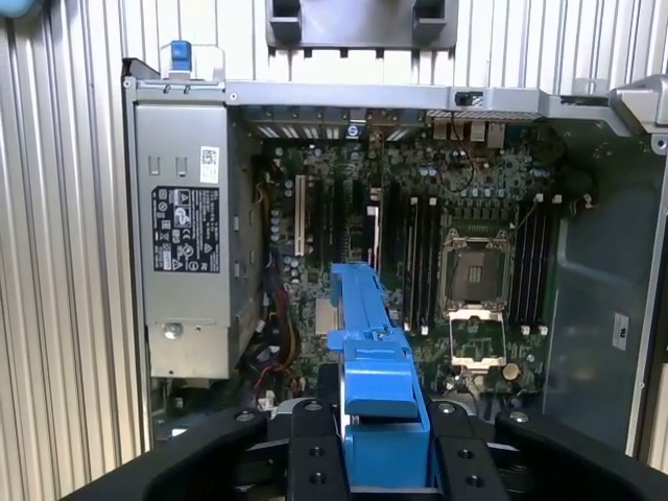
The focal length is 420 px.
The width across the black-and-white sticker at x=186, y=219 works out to 5.0 cm.
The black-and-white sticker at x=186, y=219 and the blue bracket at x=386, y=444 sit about 25.0 cm from each other.
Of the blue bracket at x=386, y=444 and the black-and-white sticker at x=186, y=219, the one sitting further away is the black-and-white sticker.
